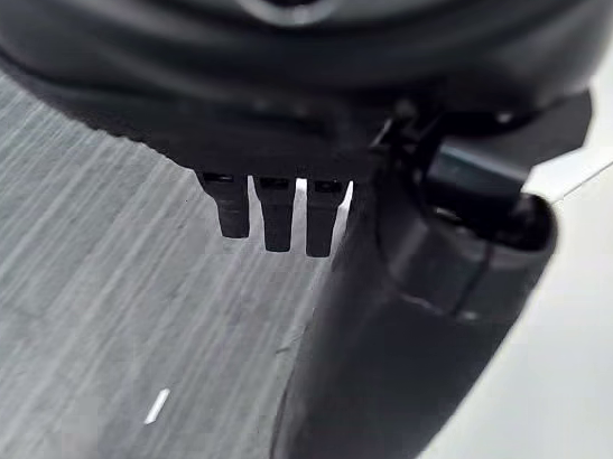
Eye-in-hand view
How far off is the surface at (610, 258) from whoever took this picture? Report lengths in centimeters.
34.5 cm

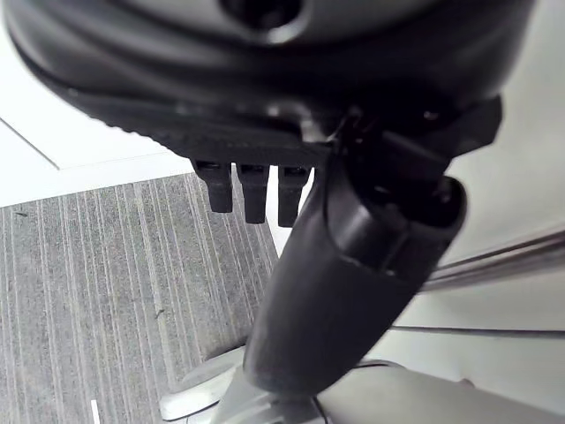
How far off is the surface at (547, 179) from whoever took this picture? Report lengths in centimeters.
9.4 cm

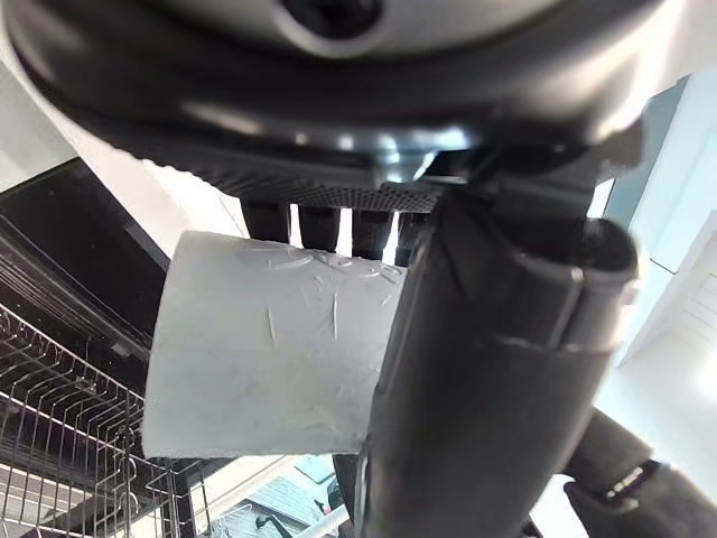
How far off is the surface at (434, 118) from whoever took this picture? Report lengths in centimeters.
5.1 cm

